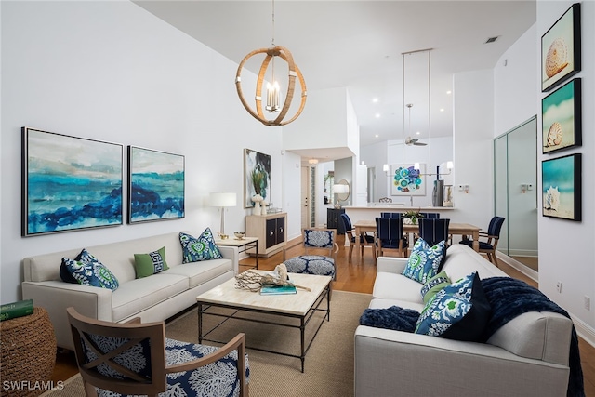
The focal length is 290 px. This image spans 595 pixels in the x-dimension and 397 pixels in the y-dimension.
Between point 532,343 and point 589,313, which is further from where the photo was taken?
point 589,313

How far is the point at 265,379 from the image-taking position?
80.6 inches

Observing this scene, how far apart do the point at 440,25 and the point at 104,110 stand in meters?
4.58

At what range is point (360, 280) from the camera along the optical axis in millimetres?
4367

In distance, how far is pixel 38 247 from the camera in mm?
2562

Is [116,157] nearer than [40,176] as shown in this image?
No

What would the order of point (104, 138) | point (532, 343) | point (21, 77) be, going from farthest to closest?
point (104, 138), point (21, 77), point (532, 343)

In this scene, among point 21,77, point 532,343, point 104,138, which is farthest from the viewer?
point 104,138

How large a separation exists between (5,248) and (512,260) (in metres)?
6.91

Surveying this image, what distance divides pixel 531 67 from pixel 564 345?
191 inches

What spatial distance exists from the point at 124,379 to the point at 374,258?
15.7ft

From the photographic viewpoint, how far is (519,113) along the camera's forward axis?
193 inches

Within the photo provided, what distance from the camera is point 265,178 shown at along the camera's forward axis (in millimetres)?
6457

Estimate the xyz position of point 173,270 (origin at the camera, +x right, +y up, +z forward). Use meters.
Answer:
(-1.45, -0.83, 3.37)

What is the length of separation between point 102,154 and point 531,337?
3743 mm

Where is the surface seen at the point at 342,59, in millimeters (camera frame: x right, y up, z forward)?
(813, 2516, 5219)

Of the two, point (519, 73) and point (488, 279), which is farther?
point (519, 73)

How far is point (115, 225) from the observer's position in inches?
128

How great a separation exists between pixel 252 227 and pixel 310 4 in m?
3.85

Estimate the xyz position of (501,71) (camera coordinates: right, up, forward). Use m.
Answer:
(3.89, 2.43, 5.51)

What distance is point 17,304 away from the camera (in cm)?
193

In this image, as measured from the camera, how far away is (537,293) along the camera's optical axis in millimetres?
1472

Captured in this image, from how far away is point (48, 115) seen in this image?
8.64ft
